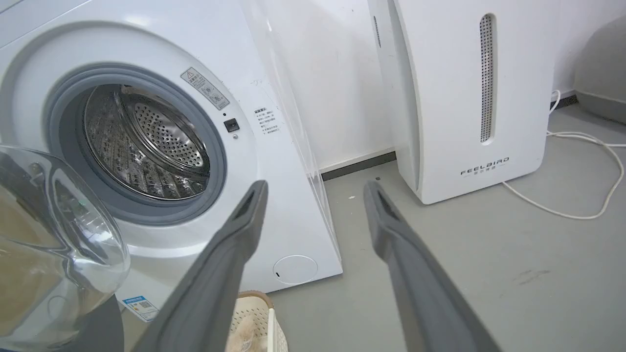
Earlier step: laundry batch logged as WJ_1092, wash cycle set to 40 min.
Prompt: Pixel 265,258 is how far from the camera in cm? Format: JSON
Response: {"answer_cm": 60.2}

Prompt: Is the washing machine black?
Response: No, it's white.

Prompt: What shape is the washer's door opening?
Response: Round

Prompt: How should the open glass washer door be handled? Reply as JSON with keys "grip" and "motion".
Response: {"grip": "hold the outer rim gently", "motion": "swing slowly along its hinge without forcing it"}

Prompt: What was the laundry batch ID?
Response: WJ_1092

